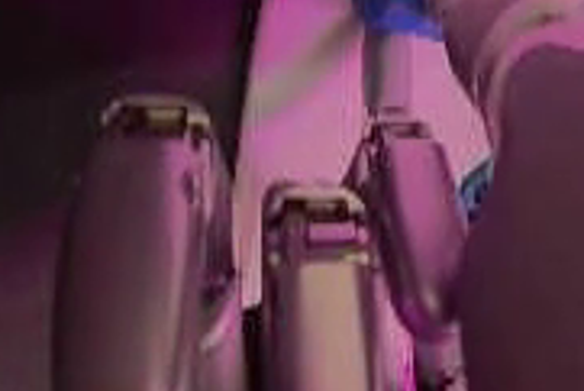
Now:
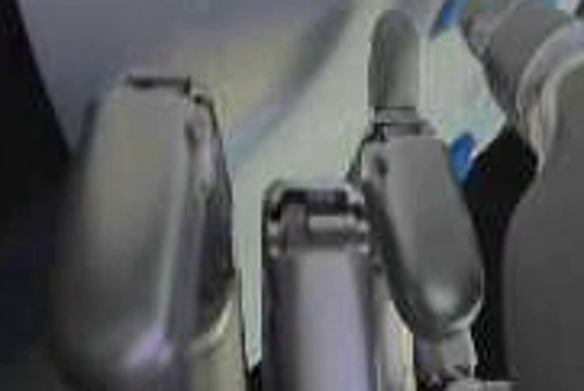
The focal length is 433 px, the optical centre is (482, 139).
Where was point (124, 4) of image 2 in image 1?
out of view
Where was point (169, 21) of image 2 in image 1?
out of view
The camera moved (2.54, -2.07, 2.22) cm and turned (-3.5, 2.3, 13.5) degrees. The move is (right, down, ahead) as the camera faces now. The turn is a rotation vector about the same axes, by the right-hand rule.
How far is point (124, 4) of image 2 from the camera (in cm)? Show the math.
Same point in image 1: out of view, so can't triangulate
Estimated depth ≈ 6.4 cm
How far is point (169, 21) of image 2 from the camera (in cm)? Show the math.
Same point in image 1: out of view, so can't triangulate
Estimated depth ≈ 7.5 cm
